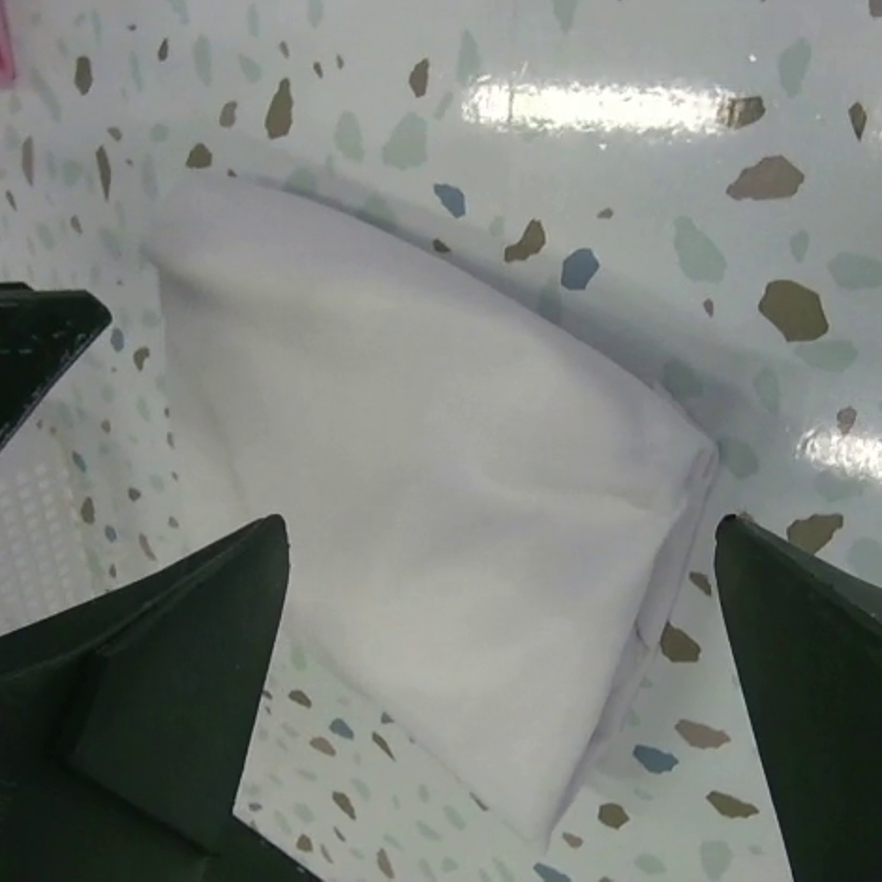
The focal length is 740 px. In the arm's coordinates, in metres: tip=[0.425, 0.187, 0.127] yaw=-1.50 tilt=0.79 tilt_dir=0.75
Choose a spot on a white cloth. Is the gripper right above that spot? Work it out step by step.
White cloth: pixel (488, 496)
Going straight down, the gripper lands at: (656, 434)
Gap right in the image: about -0.059 m
Gap up in the image: about -0.031 m
Image right, in the arm's axes = (cos(yaw), sin(yaw)) = (cos(-1.50), sin(-1.50)) = (0.071, -0.997)
Image up, in the arm's axes = (-sin(yaw), cos(yaw)) = (0.997, 0.071)
Move = gap right * image right + gap up * image up = -0.059 * (0.071, -0.997) + (-0.031) * (0.997, 0.071) = (-0.035, 0.057) m
Target = tip + move = (0.425, 0.187) + (-0.035, 0.057) = (0.390, 0.244) m
Length of the move = sqrt((-0.035)^2 + 0.057^2) = 0.067 m
Lined up (within 0.02 m)? 0.067 >= 0.02, so no
